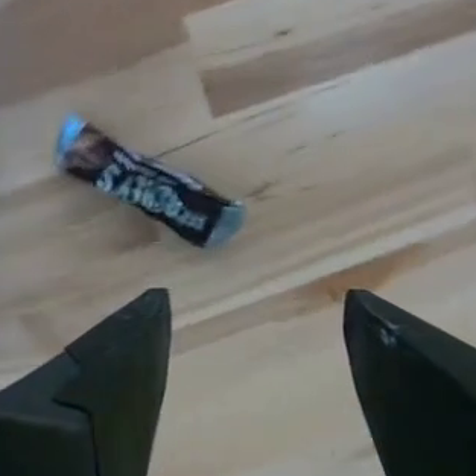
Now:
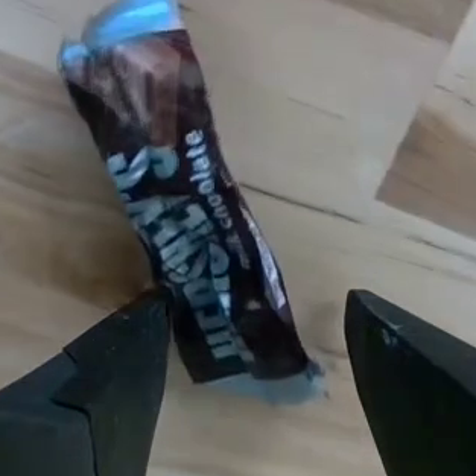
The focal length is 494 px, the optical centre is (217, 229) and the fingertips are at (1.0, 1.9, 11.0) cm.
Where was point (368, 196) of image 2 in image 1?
[210, 119]
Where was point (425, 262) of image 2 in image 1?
[260, 124]
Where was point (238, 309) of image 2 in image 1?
[187, 203]
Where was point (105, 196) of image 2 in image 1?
[109, 203]
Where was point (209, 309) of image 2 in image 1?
[180, 213]
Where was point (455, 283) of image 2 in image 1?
[280, 123]
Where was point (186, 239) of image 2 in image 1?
[147, 192]
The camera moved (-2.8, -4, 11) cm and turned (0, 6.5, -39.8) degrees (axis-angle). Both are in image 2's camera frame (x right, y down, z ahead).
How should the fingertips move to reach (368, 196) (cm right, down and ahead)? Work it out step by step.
Same point in image 1: (210, 119)
Lens distortion: small
With the camera's turn undone = (210, 119) rotated by (0, -6.5, 39.8) degrees = (230, 121)
Shift in x = 230 - 368 = -138 px
Pixels from centre = 230 - 217 = 13 px
Depth = (focal length * move right - pixels from centre * move ahead) / shift = (494 * (-2.8) - 13 * 11) / (-138) = (-1383.2 - 143) / (-138) = -1526.2 / (-138) = 11.1 cm
Right of the camera = (x - centre x) * depth / focal length = (368 - 217) * 11.1 / 494 = 3.4 cm
Down from the camera = (y - centre y) * depth / focal length = (196 - 229) * 11.1 / 494 = -0.7 cm
From the fingertips = (right, down, depth) - fingertips = (3.4, -0.7, 11.1) - (1.0, 1.9, 11.0) = (2.4, -2.6, 0.1) cm
Would the fingertips close on that exact spot? no
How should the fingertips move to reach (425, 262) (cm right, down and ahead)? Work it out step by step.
Same point in image 1: (260, 124)
Lens distortion: small
With the camera's turn undone = (260, 124) rotated by (0, -6.5, 39.8) degrees = (265, 158)
Shift in x = 265 - 425 = -160 px
Pixels from centre = 265 - 217 = 48 px
Depth = (focal length * move right - pixels from centre * move ahead) / shift = (494 * (-2.8) - 48 * 11) / (-160) = (-1383.2 - 528) / (-160) = -1911.2 / (-160) = 11.9 cm
Right of the camera = (x - centre x) * depth / focal length = (425 - 217) * 11.9 / 494 = 5.0 cm
Down from the camera = (y - centre y) * depth / focal length = (262 - 229) * 11.9 / 494 = 0.8 cm
From the fingertips = (right, down, depth) - fingertips = (5.0, 0.8, 11.9) - (1.0, 1.9, 11.0) = (4.0, -1.1, 0.9) cm
Would the fingertips close on that exact spot? maybe
